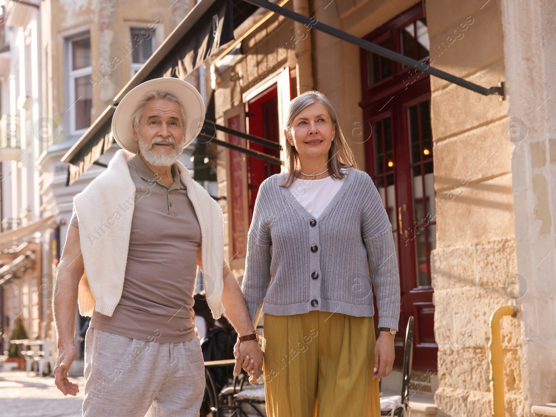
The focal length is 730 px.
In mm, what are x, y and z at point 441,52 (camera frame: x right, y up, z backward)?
(1291, 1232, -5718)

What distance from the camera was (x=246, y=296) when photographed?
10.8ft

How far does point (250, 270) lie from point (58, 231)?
16274 mm

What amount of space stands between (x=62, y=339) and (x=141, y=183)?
710 mm

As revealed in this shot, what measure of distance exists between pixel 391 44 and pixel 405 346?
3383 mm

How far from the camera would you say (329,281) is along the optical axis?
3015 mm

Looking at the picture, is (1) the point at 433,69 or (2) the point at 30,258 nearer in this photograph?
(1) the point at 433,69

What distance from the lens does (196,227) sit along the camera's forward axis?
3.11 metres

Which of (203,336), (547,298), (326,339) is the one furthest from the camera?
(203,336)

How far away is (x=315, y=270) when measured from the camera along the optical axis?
3021mm

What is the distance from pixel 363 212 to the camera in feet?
10.3

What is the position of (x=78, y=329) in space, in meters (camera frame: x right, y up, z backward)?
(-4.58, -2.77, -16.66)

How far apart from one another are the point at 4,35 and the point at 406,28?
24.1m

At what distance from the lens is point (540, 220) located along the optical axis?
15.3ft

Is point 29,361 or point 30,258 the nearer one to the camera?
point 29,361

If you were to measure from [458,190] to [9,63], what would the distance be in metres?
26.5

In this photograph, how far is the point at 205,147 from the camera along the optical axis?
11778 mm

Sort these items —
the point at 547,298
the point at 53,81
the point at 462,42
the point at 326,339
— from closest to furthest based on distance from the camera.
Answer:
the point at 326,339 < the point at 547,298 < the point at 462,42 < the point at 53,81

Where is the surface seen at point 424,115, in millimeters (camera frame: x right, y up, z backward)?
(1323, 845, -6566)

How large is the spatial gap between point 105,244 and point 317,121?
105 cm

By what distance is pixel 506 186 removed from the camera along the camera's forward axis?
493cm

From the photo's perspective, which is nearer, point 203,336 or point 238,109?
point 203,336

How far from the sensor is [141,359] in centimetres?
282
